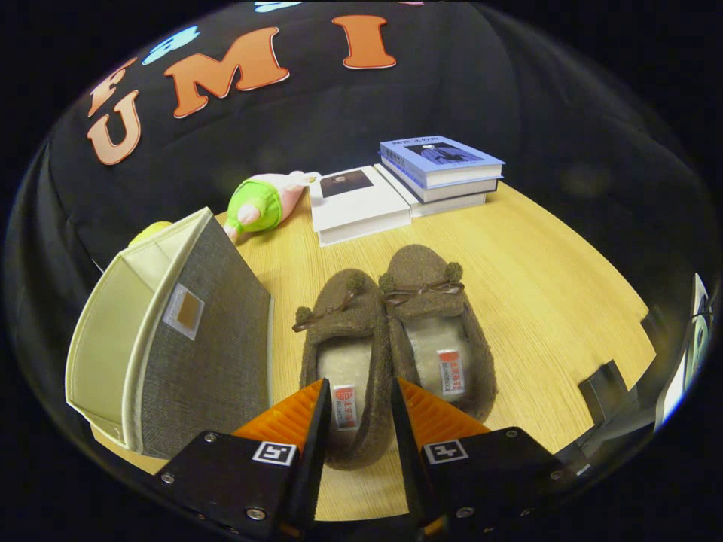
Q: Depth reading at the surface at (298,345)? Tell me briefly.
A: About 10.6in.
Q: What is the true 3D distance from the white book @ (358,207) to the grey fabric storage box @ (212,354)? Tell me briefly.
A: Approximately 13.4in.
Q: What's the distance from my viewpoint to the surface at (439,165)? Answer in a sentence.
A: I'd say 13.8in.
